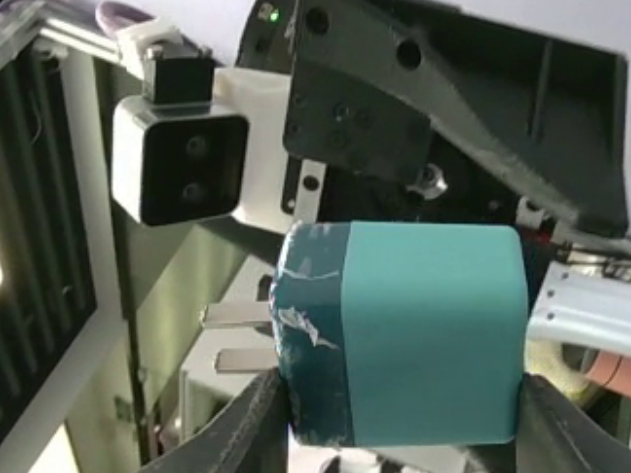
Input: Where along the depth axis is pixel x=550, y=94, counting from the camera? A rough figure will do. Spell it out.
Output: twenty-two centimetres
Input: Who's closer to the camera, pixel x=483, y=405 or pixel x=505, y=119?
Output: pixel x=483, y=405
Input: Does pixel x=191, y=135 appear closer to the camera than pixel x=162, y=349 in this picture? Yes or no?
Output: yes
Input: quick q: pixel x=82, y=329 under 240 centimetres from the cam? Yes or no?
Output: no
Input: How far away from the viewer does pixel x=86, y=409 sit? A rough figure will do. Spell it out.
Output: four hundred thirty-seven centimetres
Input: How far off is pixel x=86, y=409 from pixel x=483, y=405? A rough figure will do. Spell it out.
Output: four hundred fifty-two centimetres
